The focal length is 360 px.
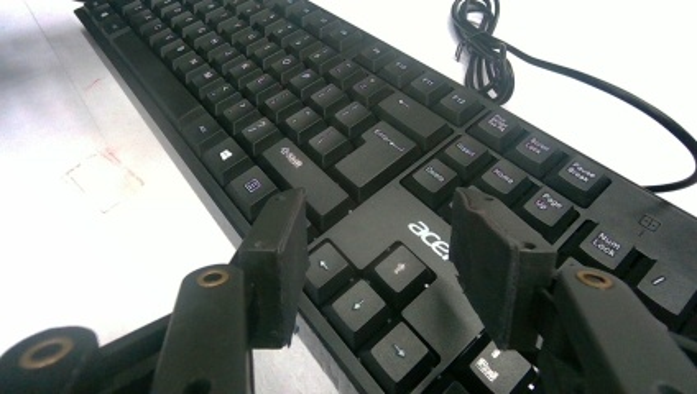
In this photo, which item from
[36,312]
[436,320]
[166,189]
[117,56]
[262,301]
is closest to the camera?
[262,301]

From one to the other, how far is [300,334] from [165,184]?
0.348ft

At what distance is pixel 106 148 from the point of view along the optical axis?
19.9 centimetres

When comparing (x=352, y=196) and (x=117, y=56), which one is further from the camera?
(x=117, y=56)

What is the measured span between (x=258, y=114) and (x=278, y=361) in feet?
0.370

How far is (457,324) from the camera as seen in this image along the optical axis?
4.51 inches

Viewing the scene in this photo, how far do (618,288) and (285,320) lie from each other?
0.206 feet

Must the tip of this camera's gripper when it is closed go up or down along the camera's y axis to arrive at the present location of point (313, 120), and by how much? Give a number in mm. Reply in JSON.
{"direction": "up", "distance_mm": 42}

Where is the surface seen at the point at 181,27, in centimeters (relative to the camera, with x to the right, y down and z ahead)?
(-10.9, -11.1, 23.2)

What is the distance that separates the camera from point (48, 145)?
0.204 meters

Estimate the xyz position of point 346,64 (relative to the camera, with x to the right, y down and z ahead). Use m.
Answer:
(-0.001, -0.070, 0.190)

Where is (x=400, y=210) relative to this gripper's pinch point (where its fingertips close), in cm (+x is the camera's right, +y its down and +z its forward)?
(1.2, -0.1, 2.8)

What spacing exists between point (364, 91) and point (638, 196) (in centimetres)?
12.2

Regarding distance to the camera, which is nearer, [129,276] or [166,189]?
[129,276]

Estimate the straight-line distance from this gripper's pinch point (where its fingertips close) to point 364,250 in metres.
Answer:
0.024

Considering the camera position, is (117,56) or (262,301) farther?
(117,56)

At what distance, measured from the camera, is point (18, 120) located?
0.219 meters

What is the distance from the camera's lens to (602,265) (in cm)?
11.7

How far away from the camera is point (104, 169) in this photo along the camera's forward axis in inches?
7.48

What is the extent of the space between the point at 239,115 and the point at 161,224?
0.063 metres

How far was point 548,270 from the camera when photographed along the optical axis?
69 millimetres

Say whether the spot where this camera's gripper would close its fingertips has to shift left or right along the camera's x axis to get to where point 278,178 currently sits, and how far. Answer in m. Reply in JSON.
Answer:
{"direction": "left", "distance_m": 0.039}

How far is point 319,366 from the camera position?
0.412 ft

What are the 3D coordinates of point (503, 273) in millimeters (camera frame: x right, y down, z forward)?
(32, 16, 72)

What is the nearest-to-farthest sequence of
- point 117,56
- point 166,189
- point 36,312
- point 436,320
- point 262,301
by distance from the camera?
1. point 262,301
2. point 436,320
3. point 36,312
4. point 166,189
5. point 117,56

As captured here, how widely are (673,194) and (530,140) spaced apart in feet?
0.243

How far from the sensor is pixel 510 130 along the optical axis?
15.2 cm
